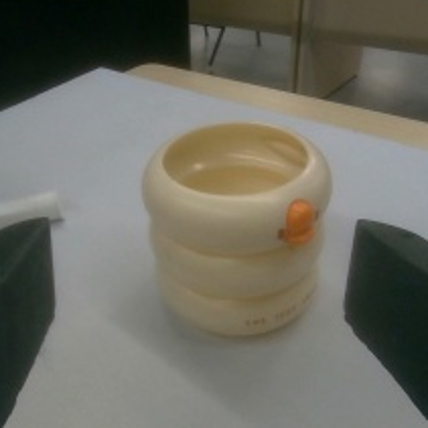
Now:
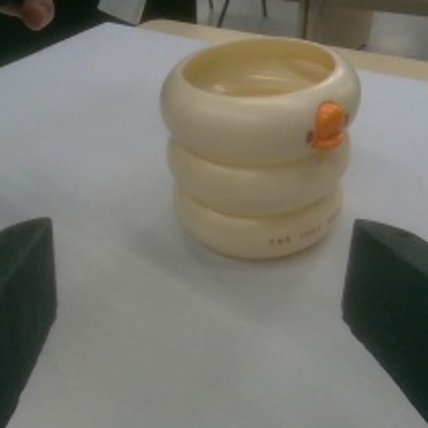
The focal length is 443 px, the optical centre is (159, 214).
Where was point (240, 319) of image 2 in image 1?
[217, 400]
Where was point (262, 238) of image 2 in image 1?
[239, 318]
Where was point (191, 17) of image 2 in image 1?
[184, 54]
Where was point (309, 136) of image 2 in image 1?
[280, 233]
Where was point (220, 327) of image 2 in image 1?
[197, 408]
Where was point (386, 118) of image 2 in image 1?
[365, 183]
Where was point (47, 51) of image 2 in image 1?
[41, 98]
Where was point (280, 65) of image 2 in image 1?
[259, 147]
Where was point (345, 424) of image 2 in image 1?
out of view
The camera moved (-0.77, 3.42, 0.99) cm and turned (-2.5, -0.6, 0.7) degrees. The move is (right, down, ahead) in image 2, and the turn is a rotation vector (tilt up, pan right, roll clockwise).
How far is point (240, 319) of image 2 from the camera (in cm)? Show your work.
Same point in image 1: (217, 400)
Lens distortion: small
With the camera's turn undone = (217, 400) rotated by (2.5, 0.6, -0.7) degrees = (223, 377)
Parallax in y = 377 − 319 = 58 px
Pixels from centre = 377 − 214 = 163 px
Depth = (focal length × move down − pixels from centre × move ahead) ÷ parallax = (443 × 3.42 − 163 × 0.99) ÷ 58 = (1515.06 − 161.37) ÷ 58 = 1353.69 ÷ 58 = 23.3 cm
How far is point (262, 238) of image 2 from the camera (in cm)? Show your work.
Same point in image 1: (239, 318)
Lens distortion: small
With the camera's turn undone = (239, 318) rotated by (2.5, 0.6, -0.7) degrees = (244, 297)
Parallax in y = 297 − 238 = 59 px
Pixels from centre = 297 − 214 = 83 px
Depth = (focal length × move down − pixels from centre × move ahead) ÷ parallax = (443 × 3.42 − 83 × 0.99) ÷ 59 = (1515.06 − 82.17) ÷ 59 = 1432.89 ÷ 59 = 24.3 cm
